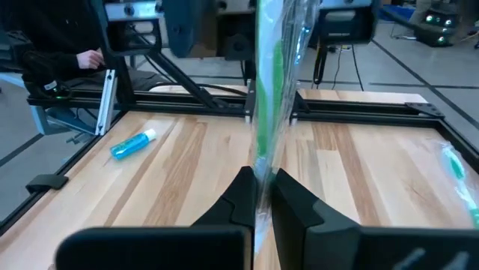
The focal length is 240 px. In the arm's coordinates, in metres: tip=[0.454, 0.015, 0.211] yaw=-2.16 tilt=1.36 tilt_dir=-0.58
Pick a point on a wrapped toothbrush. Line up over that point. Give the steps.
Wrapped toothbrush: at (267, 89)
Going straight down, the gripper lands at: (263, 176)
Gap right in the picture ≈ 0.001 m
Gap up in the picture ≈ 0.003 m
Picture right, in the arm's axes = (cos(yaw), sin(yaw)) = (cos(-2.16), sin(-2.16)) = (-0.556, -0.831)
Picture up, in the arm's axes = (-sin(yaw), cos(yaw)) = (0.831, -0.556)
Move = gap right * picture right + gap up * picture up = 0.001 * (-0.556, -0.831) + 0.003 * (0.831, -0.556) = (0.002, -0.002) m
Goal = tip + move = (0.454, 0.015) + (0.002, -0.002) = (0.456, 0.013) m
Distance to move = sqrt(0.002^2 + (-0.002)^2) = 0.003 m
Lined up already (within 0.02 m)? 0.003 < 0.02, so yes
